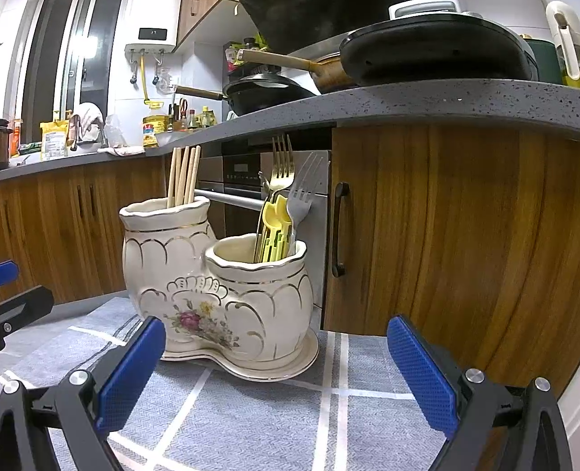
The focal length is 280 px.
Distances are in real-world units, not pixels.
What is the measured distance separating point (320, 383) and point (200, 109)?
1.69 metres

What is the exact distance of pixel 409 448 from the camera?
0.14 m

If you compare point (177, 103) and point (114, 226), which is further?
point (177, 103)

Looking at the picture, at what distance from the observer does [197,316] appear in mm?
205

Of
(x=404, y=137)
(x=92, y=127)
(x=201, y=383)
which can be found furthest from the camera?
(x=92, y=127)

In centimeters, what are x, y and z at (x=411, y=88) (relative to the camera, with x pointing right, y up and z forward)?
(14.6, 17.4, 27.3)

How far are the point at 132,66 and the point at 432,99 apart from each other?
1.91m

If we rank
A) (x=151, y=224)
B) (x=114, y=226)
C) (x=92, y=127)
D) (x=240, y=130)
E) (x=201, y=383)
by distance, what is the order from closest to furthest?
(x=151, y=224), (x=201, y=383), (x=240, y=130), (x=114, y=226), (x=92, y=127)

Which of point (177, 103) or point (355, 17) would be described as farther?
point (177, 103)

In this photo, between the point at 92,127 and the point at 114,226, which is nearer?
the point at 114,226

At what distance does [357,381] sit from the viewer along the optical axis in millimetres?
220

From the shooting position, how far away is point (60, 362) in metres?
0.20

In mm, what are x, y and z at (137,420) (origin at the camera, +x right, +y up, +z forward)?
(-120, -148, 160)

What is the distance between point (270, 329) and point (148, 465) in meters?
0.14

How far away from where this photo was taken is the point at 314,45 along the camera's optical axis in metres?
1.00

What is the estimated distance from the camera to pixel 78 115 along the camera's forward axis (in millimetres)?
1085

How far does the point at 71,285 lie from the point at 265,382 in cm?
129.9

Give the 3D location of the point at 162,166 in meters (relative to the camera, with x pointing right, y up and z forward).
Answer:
(-0.618, 0.344, 1.224)

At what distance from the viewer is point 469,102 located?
22.3cm

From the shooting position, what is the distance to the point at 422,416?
0.17 m

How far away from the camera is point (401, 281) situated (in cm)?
36.5

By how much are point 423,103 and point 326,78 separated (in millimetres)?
438

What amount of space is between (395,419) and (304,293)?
13.1cm
